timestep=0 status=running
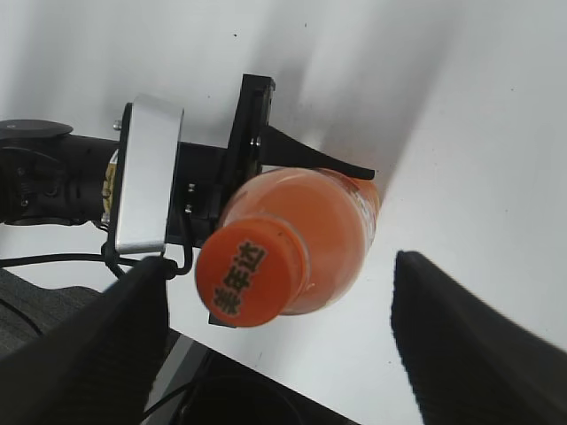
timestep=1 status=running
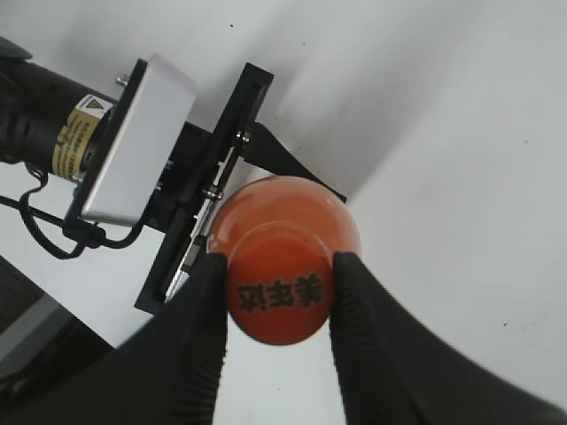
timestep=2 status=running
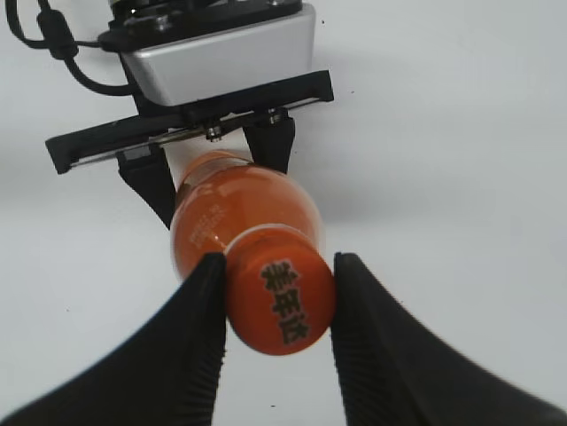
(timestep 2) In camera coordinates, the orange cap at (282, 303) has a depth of 10.8 centimeters.
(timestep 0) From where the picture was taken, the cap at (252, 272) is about 11.9 centimeters away.
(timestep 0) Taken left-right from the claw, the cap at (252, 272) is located 0.8 centimeters to the left.
